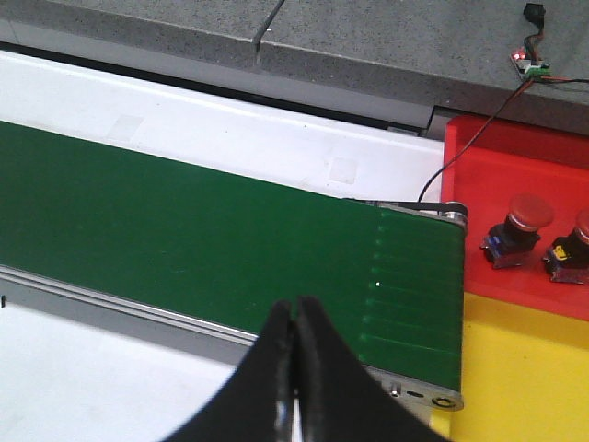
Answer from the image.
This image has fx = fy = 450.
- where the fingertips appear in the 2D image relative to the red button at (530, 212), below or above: Below.
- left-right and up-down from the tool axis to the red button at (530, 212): Right: 20.9 cm and down: 7.1 cm.
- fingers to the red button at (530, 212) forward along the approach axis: 27.3 cm.
